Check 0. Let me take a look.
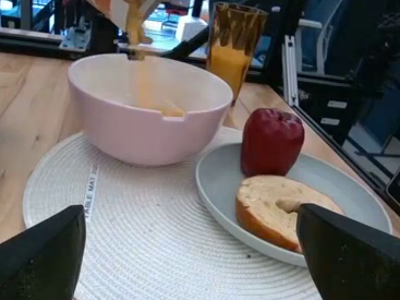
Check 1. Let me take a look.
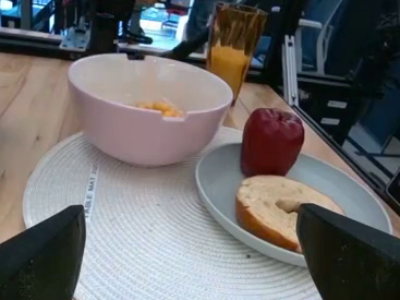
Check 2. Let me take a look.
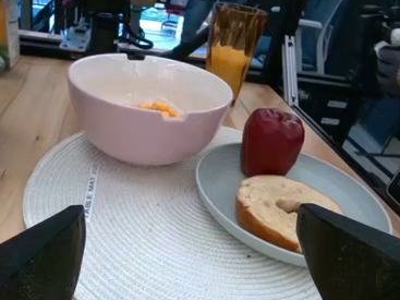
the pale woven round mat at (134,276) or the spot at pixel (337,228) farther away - The pale woven round mat at (134,276)
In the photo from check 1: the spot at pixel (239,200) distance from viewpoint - 340 mm
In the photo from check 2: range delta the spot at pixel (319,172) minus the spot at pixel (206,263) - 142 mm
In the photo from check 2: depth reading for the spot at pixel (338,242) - 89 mm
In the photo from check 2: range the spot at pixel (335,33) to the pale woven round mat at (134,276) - 3126 mm
